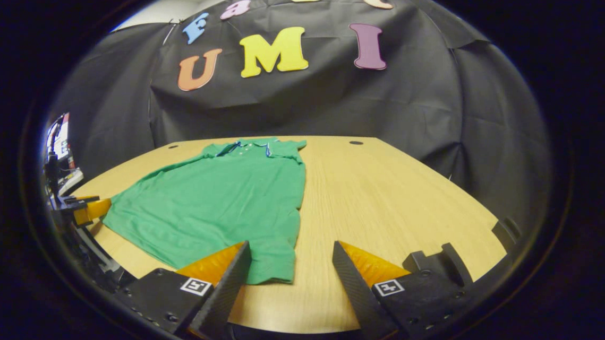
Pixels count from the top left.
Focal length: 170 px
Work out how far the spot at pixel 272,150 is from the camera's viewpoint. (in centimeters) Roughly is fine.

50 cm from the camera.

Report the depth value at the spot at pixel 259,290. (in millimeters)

Looks like 114 mm.

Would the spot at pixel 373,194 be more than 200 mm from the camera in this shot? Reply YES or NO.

YES

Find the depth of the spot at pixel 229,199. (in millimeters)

Estimated at 262 mm.

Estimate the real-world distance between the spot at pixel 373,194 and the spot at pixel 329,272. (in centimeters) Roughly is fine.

Close to 18 cm.

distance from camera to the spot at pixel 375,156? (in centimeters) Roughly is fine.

47 cm from the camera.

